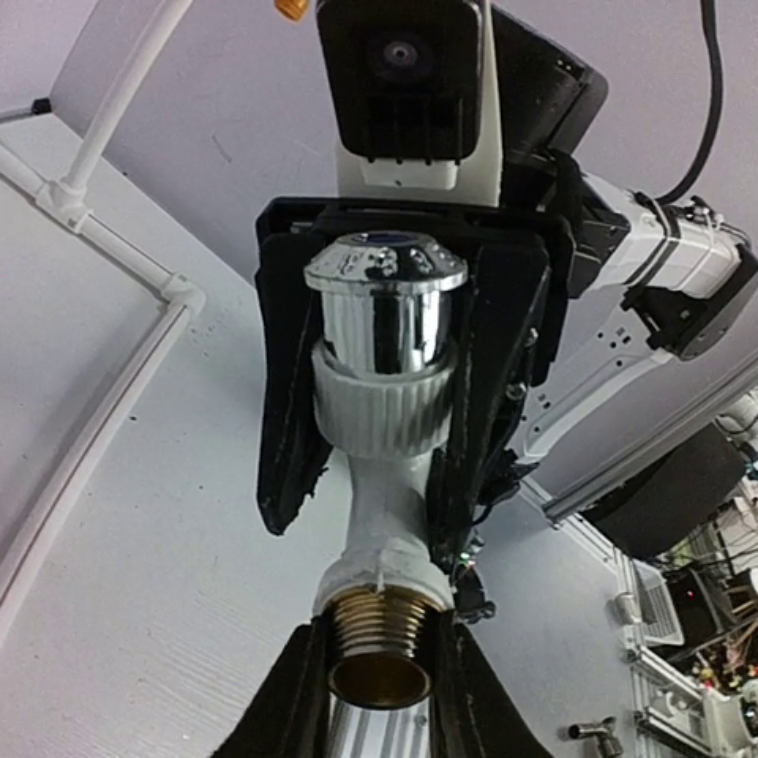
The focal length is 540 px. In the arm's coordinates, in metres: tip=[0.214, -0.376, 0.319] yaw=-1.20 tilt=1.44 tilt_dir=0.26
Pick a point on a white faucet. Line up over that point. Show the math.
White faucet: pixel (376, 427)
Going straight down, the gripper lands at: (387, 641)
Gap right in the picture ≈ -0.015 m
Gap up in the picture ≈ 0.039 m
Picture right, in the arm's axes = (cos(yaw), sin(yaw)) = (cos(-1.20), sin(-1.20)) = (0.362, -0.932)
Picture up, in the arm's axes = (-sin(yaw), cos(yaw)) = (0.932, 0.362)
Move = gap right × picture right + gap up × picture up = -0.015 × (0.362, -0.932) + 0.039 × (0.932, 0.362) = (0.031, 0.028) m
New position = tip + move = (0.214, -0.376) + (0.031, 0.028) = (0.245, -0.348) m
Distance to move = √(0.031² + 0.028²) = 0.042 m
Lined up before the move (within 0.02 m)? 0.042 ≥ 0.02, so no
